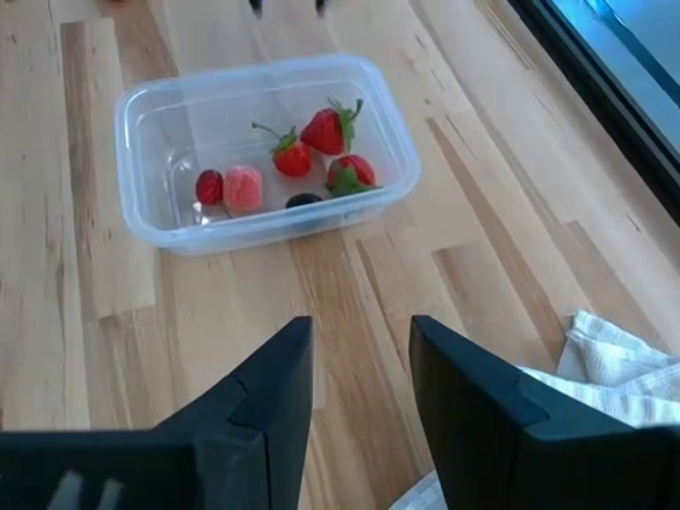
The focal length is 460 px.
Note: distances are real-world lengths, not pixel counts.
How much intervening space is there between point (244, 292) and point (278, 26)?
257mm

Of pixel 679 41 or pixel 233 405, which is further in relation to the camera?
pixel 679 41

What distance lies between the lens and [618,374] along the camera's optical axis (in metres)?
0.266

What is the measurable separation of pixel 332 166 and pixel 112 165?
156mm

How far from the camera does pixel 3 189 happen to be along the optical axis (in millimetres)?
299

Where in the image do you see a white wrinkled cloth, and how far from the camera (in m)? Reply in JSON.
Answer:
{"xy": [636, 371], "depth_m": 0.268}

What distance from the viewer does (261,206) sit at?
1.039 feet

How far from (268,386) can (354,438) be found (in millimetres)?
201

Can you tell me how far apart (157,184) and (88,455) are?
29.9 centimetres

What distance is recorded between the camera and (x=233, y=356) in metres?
0.265

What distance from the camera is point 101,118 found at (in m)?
0.335

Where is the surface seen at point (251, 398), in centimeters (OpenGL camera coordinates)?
(-1.3, -2.1, -6.6)

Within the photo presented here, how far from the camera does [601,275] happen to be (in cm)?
32.0

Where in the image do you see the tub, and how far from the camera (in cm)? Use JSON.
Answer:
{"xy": [264, 149], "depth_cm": 33.9}

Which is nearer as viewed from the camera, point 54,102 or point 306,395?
point 306,395

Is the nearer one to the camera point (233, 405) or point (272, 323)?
point (233, 405)

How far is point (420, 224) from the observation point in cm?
32.3

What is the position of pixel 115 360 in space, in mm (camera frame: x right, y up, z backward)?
(-129, -60, -256)

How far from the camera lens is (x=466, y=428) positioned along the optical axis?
74mm
